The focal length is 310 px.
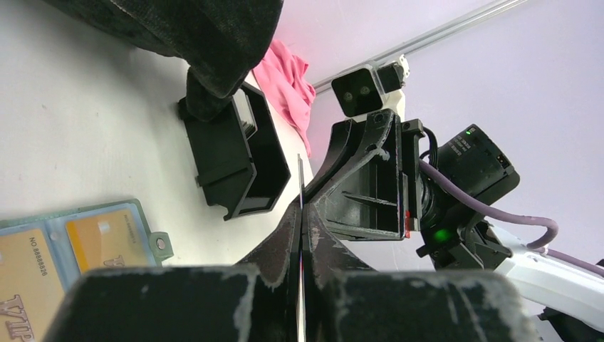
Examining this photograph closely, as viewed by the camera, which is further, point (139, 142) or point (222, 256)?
point (222, 256)

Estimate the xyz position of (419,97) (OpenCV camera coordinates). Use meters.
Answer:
(0.318, -0.212, 0.869)

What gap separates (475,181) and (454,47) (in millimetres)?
738

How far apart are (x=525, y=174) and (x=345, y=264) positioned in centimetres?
85.0

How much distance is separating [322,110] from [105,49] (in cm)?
71.7

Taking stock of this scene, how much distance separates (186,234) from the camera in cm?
32.9

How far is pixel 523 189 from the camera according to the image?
74.0 cm

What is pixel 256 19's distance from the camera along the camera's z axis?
0.270 meters

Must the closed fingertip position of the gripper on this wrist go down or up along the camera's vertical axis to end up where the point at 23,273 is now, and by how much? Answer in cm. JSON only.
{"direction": "down", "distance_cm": 4.1}

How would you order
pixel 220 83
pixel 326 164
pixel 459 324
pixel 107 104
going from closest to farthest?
pixel 459 324 < pixel 326 164 < pixel 220 83 < pixel 107 104

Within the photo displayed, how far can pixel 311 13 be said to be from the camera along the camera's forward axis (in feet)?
2.393

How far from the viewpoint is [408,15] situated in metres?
0.795

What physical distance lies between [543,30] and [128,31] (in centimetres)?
95.5

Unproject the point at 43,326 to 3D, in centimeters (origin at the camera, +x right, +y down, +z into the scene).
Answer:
(-15.4, 9.0, 17.9)

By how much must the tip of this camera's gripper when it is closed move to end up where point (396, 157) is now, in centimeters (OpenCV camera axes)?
(6.9, -2.9, 8.2)

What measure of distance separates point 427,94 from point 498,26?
256 mm

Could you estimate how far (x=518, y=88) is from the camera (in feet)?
2.558

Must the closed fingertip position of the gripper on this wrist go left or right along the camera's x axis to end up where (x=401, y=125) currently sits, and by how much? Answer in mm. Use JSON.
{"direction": "right", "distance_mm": 78}

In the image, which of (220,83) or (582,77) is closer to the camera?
(220,83)

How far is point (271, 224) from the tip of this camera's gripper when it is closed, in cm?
38.6

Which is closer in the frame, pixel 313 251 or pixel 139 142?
pixel 313 251

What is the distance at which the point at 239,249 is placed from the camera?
412 mm

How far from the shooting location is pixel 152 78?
0.370 metres

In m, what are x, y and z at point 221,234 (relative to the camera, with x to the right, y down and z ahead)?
(-0.107, 0.078, 0.388)

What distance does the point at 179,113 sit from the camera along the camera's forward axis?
39.3 centimetres

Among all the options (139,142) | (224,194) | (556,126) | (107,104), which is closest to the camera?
(107,104)

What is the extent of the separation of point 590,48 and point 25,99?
1.060 metres
